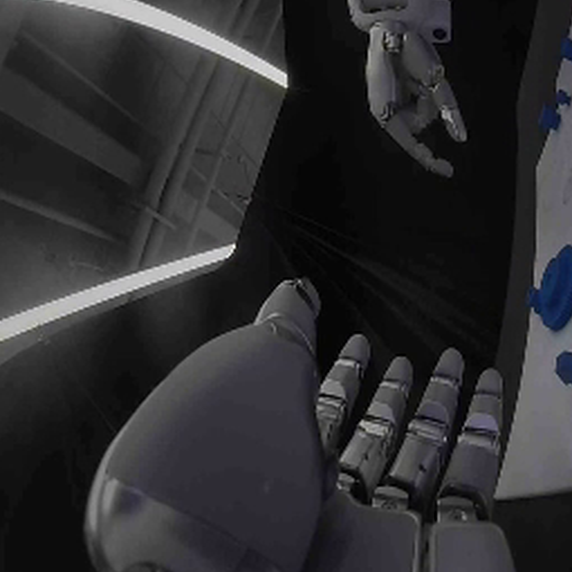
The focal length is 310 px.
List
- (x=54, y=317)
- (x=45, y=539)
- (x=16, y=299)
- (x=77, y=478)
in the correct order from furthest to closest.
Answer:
(x=16, y=299)
(x=54, y=317)
(x=77, y=478)
(x=45, y=539)

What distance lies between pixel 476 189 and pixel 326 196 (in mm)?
649

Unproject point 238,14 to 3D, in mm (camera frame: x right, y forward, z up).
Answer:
(-412, 2512, 2087)

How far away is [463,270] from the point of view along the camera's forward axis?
1.059 metres

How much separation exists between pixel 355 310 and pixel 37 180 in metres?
2.094

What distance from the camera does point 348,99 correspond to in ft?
4.822

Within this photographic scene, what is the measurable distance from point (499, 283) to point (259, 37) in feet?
9.301

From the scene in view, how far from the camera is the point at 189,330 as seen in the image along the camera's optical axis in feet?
3.563

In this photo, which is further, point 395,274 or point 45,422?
point 395,274

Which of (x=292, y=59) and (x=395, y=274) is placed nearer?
(x=395, y=274)

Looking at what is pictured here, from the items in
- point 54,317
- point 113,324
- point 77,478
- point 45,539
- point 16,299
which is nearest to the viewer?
point 45,539

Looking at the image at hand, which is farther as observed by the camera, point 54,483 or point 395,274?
point 395,274

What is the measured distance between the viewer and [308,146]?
1510 mm

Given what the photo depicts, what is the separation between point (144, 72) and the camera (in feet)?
6.898

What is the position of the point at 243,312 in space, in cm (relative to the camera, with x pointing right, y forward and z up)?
(-18.2, 131.3, -9.2)

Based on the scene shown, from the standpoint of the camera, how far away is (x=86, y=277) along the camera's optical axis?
2.198 meters

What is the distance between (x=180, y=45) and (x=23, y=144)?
1.443 meters

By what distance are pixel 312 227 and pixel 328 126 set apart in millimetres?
460

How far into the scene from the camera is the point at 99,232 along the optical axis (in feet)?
7.098

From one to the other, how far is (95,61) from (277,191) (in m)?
1.600

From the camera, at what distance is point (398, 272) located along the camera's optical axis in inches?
45.89

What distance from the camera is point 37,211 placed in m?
1.667

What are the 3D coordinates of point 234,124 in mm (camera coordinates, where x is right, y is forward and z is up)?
(-503, 2926, 1306)
